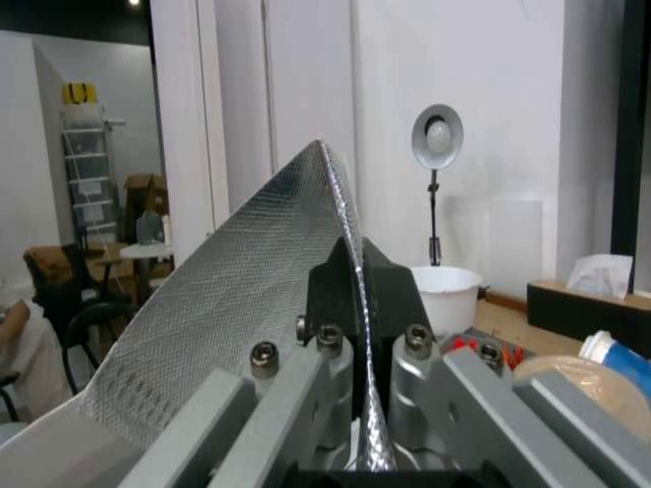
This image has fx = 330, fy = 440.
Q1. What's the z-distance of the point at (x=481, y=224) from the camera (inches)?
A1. The depth is 41.1 in.

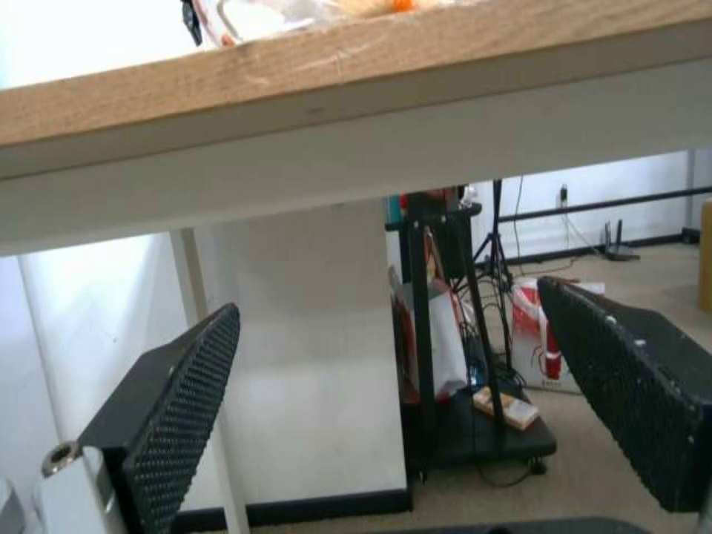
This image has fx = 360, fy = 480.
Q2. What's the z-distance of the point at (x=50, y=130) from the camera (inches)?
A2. The depth is 7.3 in.

